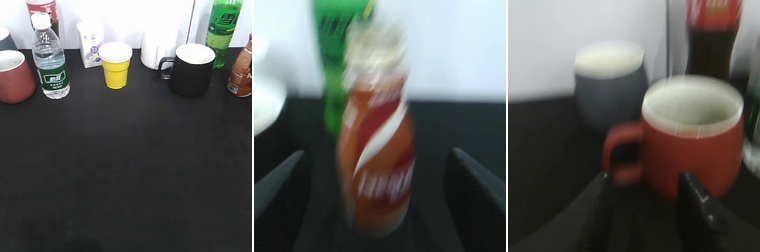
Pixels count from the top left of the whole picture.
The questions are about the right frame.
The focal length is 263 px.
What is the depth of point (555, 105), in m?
0.375
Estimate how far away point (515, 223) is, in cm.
22.1
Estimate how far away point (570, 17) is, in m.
0.360
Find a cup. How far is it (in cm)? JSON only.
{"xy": [694, 139], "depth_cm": 17.9}
